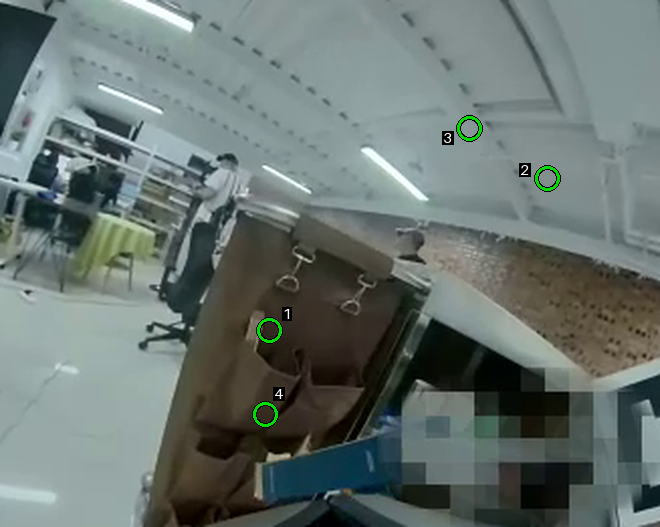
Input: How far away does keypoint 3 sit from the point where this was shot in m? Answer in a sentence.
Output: I'd say 2.47 m.
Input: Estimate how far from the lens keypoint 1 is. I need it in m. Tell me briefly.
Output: Roughly 0.40 m.
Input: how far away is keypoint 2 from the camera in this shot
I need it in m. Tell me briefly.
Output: About 2.68 m.
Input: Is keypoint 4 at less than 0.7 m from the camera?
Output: yep
